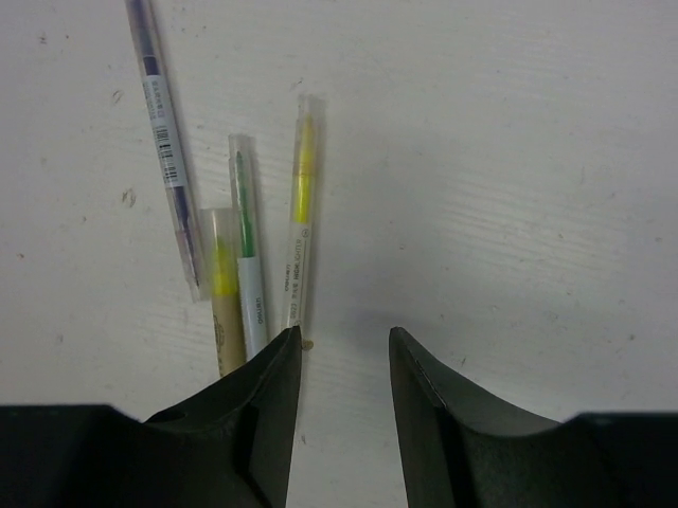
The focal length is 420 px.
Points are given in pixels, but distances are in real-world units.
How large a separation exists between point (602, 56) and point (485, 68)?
45 millimetres

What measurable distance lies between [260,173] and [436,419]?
0.463 feet

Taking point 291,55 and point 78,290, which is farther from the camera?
point 78,290

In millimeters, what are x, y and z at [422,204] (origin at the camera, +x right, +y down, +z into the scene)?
(32, -24, 178)

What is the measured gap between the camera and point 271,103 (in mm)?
182

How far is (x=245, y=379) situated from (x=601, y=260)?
0.496ft

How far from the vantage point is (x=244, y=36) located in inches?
7.10

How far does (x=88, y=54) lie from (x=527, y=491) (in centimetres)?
23.5

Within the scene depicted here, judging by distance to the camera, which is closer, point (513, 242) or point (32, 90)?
point (513, 242)

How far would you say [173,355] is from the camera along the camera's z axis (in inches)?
7.93

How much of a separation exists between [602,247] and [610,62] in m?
0.07

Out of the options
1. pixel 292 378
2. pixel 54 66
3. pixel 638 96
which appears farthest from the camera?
pixel 54 66

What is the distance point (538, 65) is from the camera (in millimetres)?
166

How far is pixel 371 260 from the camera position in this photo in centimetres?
18.4

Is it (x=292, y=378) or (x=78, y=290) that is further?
(x=78, y=290)

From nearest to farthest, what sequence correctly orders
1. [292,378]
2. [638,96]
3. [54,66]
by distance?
[292,378]
[638,96]
[54,66]

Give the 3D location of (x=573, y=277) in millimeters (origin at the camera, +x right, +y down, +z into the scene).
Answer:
(95, 7, 173)

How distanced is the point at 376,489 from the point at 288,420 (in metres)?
0.11

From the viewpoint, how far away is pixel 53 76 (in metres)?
0.19

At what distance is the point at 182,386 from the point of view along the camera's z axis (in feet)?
0.67

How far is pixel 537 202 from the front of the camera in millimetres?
172

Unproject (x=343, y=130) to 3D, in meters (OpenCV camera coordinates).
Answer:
(-0.002, -0.056, 0.179)

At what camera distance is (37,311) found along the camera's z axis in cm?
20.9
